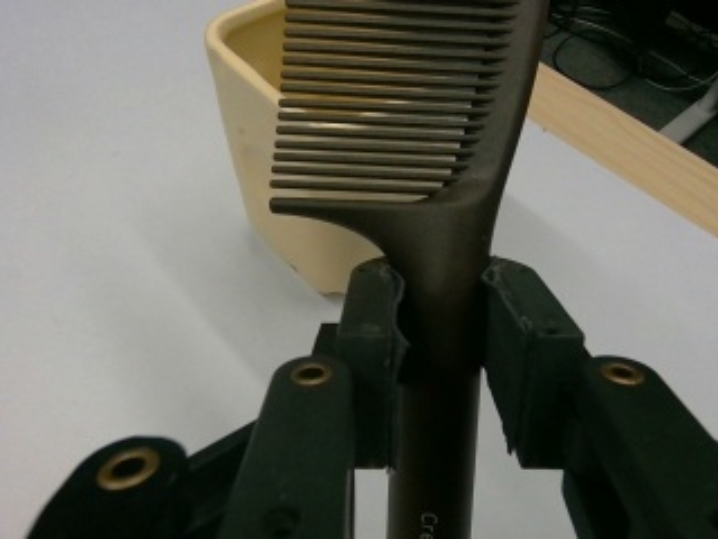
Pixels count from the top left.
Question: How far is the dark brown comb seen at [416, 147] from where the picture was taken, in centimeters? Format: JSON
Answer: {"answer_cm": 9.6}

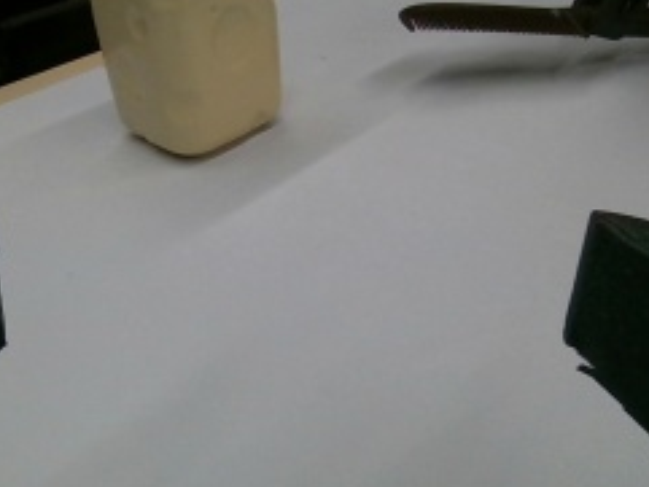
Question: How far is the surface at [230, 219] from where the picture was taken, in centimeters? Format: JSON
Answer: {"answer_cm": 28.1}

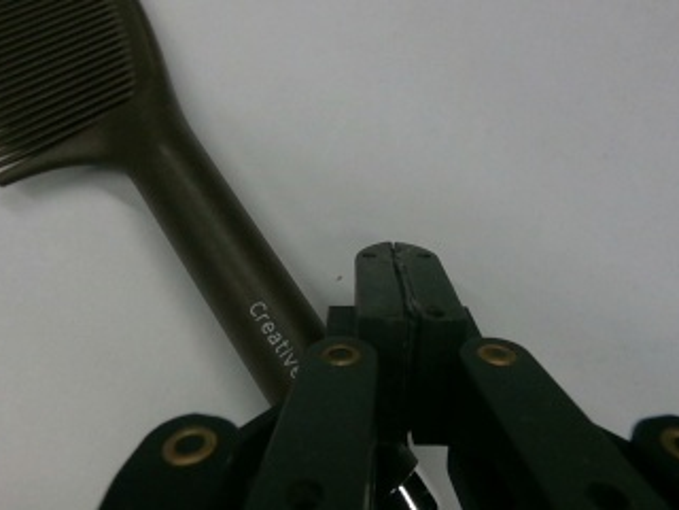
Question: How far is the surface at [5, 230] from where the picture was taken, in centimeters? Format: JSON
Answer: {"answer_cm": 11.2}

